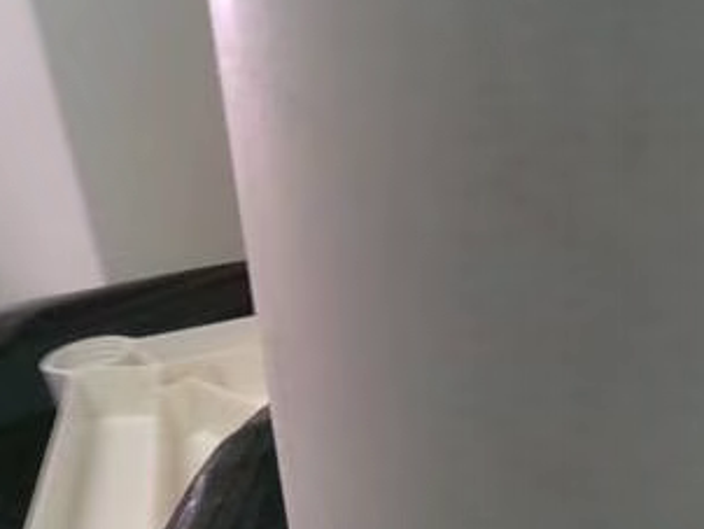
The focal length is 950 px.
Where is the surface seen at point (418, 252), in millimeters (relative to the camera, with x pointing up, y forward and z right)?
(1, 50, 4)

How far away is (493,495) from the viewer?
0.166 feet

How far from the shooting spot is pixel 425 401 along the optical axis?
0.051 metres

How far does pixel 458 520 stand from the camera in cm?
5.2

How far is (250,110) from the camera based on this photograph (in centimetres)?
5.6

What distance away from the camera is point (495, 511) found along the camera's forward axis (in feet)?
0.167

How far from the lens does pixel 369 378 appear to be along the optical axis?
52 millimetres

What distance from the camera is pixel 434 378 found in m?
0.051

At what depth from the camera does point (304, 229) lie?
0.054 metres

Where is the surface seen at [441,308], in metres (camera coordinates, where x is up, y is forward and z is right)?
(-0.002, 0.050, 0.005)

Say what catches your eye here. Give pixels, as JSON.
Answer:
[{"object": "leg", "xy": [586, 280]}]
